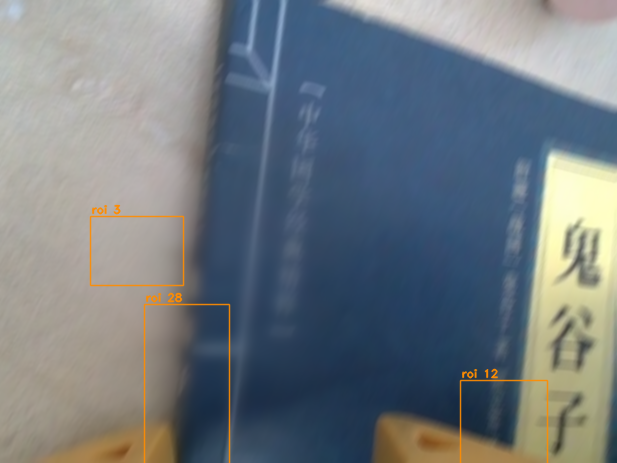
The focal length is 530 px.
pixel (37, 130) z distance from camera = 0.086 m.
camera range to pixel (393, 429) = 0.083 m.
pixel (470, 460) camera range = 0.074 m.
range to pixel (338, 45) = 0.106 m.
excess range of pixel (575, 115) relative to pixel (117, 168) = 0.049 m.
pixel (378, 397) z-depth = 0.109 m.
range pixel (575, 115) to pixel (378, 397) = 0.089 m.
